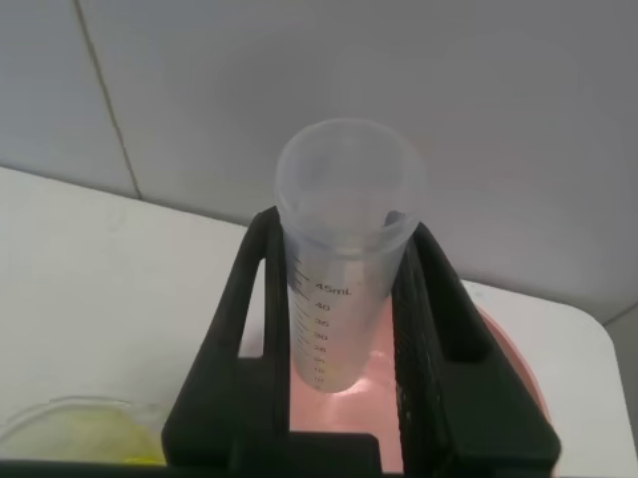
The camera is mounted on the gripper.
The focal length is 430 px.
What is the distance between the camera and the point at (632, 331) (cm)? Reply in plain English. From the lens, the point at (632, 331) is about 35.8 centimeters away.
What's the camera's distance to the point at (269, 250) (cm)? Reply in plain English. Looking through the camera, the point at (269, 250) is about 10.9 centimeters away.
Using depth, how far is the point at (242, 73) from the point at (162, 67) (cm)? Reply in plain English. Measured point to point, the point at (242, 73) and the point at (162, 67) are 4.9 centimeters apart.
Which lies at the greater depth: the point at (444, 110) or the point at (48, 239)? Reply in plain English. As for the point at (444, 110) and the point at (48, 239), the farther away is the point at (48, 239).
How far into the scene is the point at (242, 73), counting from the camera (cm)? Reply in plain English. Along the camera's viewing axis, the point at (242, 73) is 24.3 centimeters out.
What's the as-the-crow-flies distance from the point at (48, 239) to the point at (632, 331) (cm)? Reply in plain English. The vector from the point at (48, 239) to the point at (632, 331) has a length of 47.0 centimeters.
How far into the scene is the point at (162, 67), counting from the camera (cm)? Reply in plain English. Along the camera's viewing axis, the point at (162, 67) is 24.9 centimeters out.
